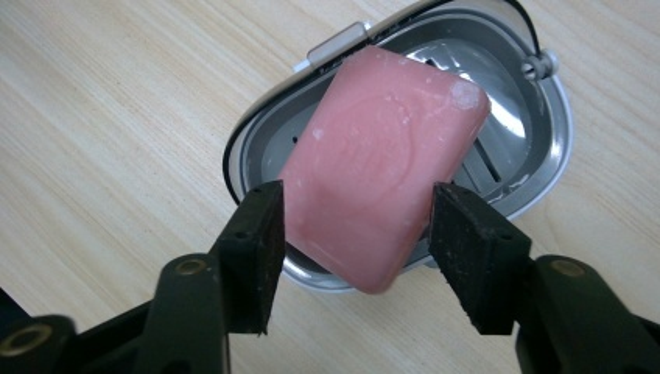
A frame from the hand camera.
Seen from the camera, of pixel (494, 265) and pixel (408, 42) the further one is pixel (408, 42).
Seen from the camera, of pixel (372, 16) and pixel (63, 139) the further one is pixel (63, 139).
Seen from the camera, of pixel (318, 92) and pixel (277, 299) the further one is pixel (277, 299).
